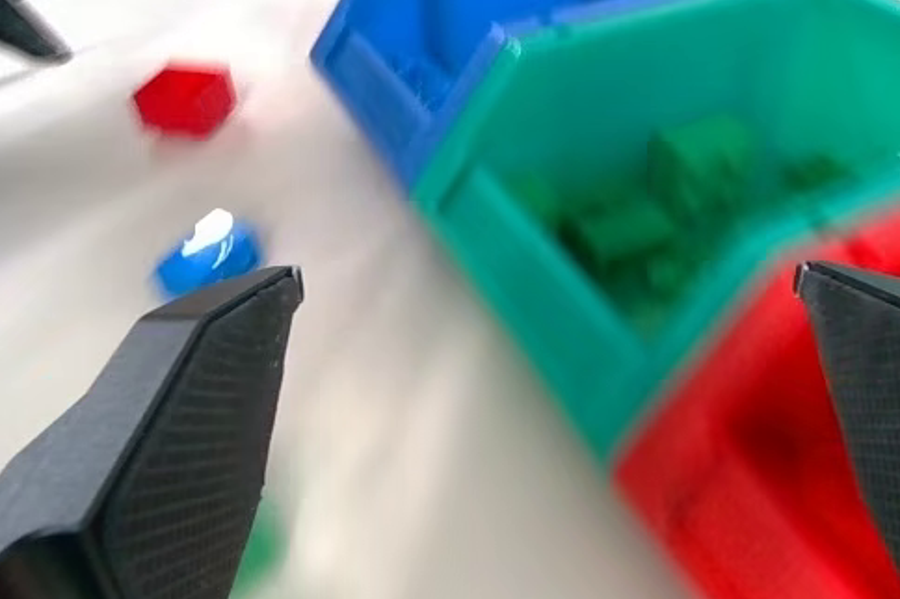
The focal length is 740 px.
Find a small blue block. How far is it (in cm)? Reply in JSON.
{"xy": [211, 252], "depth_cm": 25.3}
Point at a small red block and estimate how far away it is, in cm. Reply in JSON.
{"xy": [185, 97], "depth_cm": 32.6}
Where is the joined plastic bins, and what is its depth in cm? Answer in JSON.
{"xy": [547, 326], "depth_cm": 20.6}
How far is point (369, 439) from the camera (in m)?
0.225
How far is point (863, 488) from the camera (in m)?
0.086
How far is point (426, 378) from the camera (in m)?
0.241
